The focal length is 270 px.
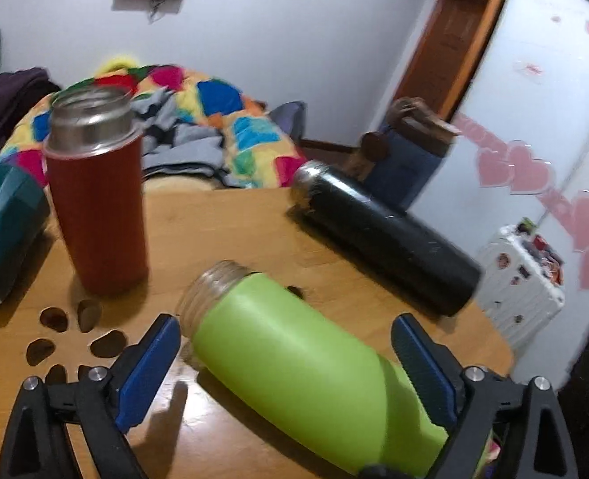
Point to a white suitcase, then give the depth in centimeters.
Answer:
(517, 283), 64.2 centimeters

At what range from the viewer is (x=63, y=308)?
0.437ft

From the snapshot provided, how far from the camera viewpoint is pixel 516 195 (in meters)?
0.96

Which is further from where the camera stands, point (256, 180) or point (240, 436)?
point (256, 180)

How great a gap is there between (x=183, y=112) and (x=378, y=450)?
82.4cm

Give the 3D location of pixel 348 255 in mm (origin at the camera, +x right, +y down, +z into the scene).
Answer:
(54, 17, 272)

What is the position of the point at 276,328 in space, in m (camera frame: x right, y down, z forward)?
(-0.008, 0.040, 0.117)

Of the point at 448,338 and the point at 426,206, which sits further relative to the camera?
the point at 426,206

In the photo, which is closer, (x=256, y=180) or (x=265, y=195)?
(x=265, y=195)

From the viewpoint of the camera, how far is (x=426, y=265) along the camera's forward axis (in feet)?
0.74

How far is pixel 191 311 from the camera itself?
12.4cm

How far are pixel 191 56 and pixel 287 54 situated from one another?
66.9 centimetres

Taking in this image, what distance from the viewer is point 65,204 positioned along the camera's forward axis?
0.10 metres

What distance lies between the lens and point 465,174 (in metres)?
1.20

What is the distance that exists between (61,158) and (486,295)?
102.5 centimetres

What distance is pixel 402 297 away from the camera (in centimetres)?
25.1

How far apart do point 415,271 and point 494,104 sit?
136.5 centimetres

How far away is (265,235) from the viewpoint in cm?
25.7
